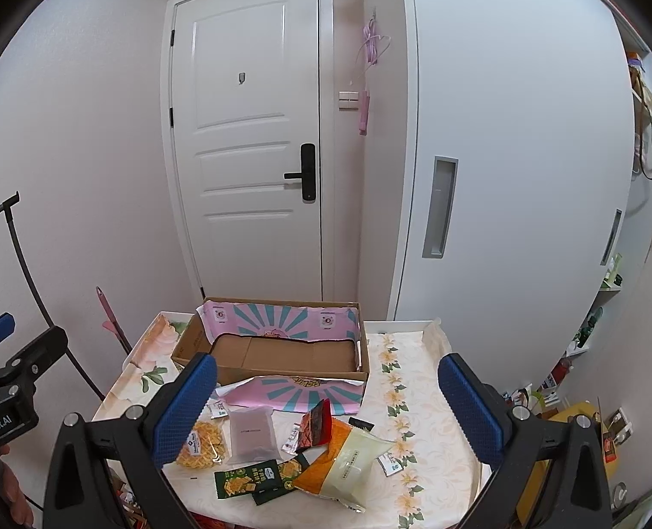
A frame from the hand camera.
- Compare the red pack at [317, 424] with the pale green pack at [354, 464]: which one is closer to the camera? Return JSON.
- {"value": "pale green pack"}
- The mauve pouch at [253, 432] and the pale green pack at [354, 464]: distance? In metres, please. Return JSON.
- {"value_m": 0.154}
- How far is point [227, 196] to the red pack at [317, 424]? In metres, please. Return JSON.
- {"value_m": 1.181}
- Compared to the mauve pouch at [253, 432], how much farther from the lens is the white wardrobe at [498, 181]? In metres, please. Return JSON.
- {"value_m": 0.096}
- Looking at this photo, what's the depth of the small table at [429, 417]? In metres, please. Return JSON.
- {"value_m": 0.361}
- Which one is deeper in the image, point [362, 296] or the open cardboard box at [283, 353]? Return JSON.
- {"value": "point [362, 296]"}
